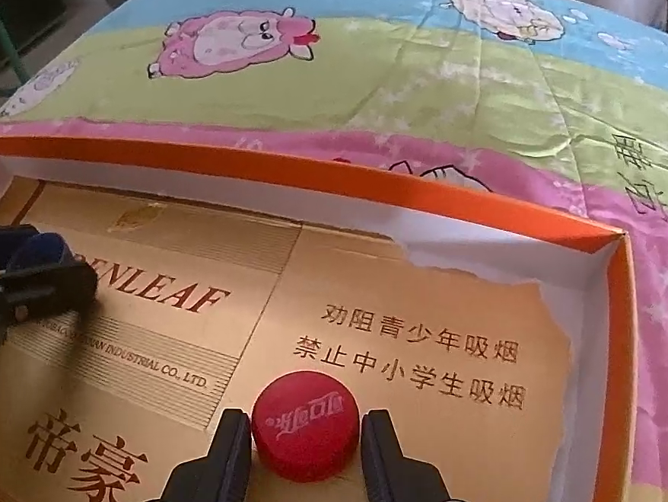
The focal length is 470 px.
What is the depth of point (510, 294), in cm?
14.8
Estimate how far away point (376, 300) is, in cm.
15.6
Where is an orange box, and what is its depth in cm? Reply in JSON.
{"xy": [618, 359], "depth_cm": 11.0}
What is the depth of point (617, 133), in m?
0.199
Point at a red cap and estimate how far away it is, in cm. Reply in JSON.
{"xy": [305, 424], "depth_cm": 12.1}
